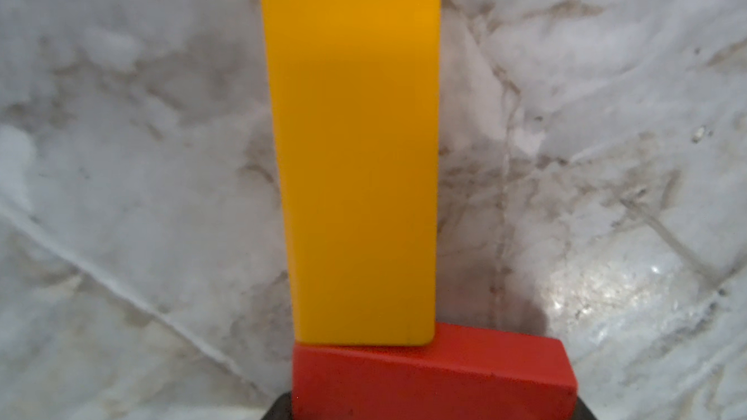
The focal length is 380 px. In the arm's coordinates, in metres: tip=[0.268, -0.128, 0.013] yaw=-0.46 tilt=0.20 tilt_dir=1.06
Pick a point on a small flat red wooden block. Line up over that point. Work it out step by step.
Small flat red wooden block: pixel (437, 386)
Where the gripper would land: (426, 409)
Offset right in the picture ≈ 0.002 m
Offset up in the picture ≈ 0.016 m
Picture right, in the arm's axes = (cos(yaw), sin(yaw)) = (cos(-0.46), sin(-0.46)) = (0.896, -0.444)
Picture up, in the arm's axes = (-sin(yaw), cos(yaw)) = (0.444, 0.896)
Move = offset right * picture right + offset up * picture up = 0.002 * (0.896, -0.444) + 0.016 * (0.444, 0.896) = (0.009, 0.013) m
Target = tip + move = (0.268, -0.128) + (0.009, 0.013) = (0.277, -0.115) m
Distance to move = sqrt(0.009^2 + 0.013^2) = 0.016 m
Lined up before the move (within 0.02 m)? 0.016 < 0.02, so yes
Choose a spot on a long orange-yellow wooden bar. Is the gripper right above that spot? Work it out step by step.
Long orange-yellow wooden bar: pixel (356, 96)
Where the gripper would land: (426, 409)
Offset right in the picture ≈ -0.012 m
Offset up in the picture ≈ 0.072 m
Picture right, in the arm's axes = (cos(yaw), sin(yaw)) = (cos(-0.46), sin(-0.46)) = (0.896, -0.444)
Picture up, in the arm's axes = (-sin(yaw), cos(yaw)) = (0.444, 0.896)
Move = offset right * picture right + offset up * picture up = -0.012 * (0.896, -0.444) + 0.072 * (0.444, 0.896) = (0.021, 0.070) m
Target = tip + move = (0.268, -0.128) + (0.021, 0.070) = (0.289, -0.058) m
Distance to move = sqrt(0.021^2 + 0.070^2) = 0.073 m
Lined up (within 0.02 m)? 0.073 >= 0.02, so no
